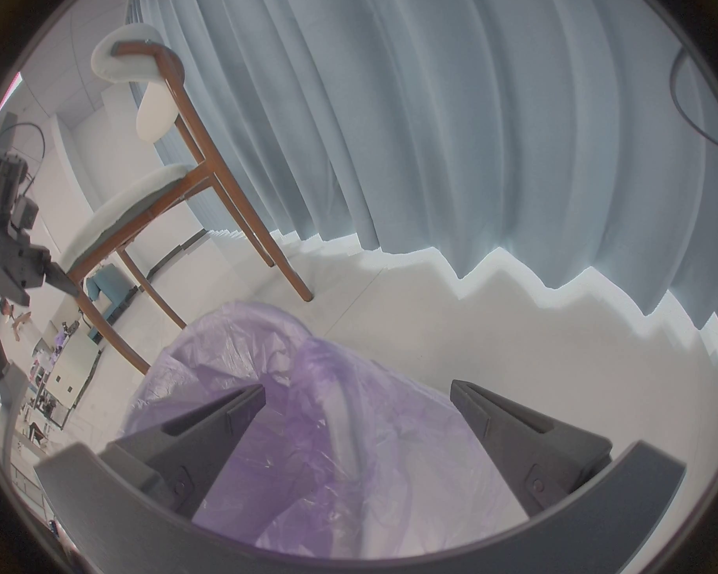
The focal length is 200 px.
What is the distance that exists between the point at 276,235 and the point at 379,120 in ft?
2.67

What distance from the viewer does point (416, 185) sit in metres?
0.39

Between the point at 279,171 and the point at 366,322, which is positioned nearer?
the point at 366,322

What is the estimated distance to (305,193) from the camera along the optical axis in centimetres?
56.4

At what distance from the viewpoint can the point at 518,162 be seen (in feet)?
0.83

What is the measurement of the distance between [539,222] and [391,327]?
0.33 metres

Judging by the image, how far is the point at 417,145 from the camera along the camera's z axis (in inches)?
13.26

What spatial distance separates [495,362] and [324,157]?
0.59 metres

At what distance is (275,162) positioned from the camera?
0.56 meters

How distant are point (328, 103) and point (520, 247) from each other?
473 millimetres

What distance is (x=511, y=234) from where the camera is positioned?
35.0 cm

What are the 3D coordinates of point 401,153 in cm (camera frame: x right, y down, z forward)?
(8.3, -26.2, 34.8)

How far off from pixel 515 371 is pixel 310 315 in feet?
1.43

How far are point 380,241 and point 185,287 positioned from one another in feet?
4.28

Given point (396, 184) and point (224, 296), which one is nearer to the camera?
point (396, 184)

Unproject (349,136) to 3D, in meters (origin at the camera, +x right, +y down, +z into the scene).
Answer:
(-0.019, -0.294, 0.339)

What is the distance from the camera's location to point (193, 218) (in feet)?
7.74

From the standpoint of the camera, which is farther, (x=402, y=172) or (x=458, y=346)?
(x=402, y=172)

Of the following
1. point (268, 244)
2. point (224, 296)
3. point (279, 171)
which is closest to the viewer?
point (268, 244)

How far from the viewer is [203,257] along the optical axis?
1417mm

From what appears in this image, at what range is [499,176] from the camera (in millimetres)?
298

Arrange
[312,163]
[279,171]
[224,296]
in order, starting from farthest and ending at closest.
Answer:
1. [224,296]
2. [279,171]
3. [312,163]

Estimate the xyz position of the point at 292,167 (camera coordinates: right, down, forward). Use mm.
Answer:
(-190, -340, 508)
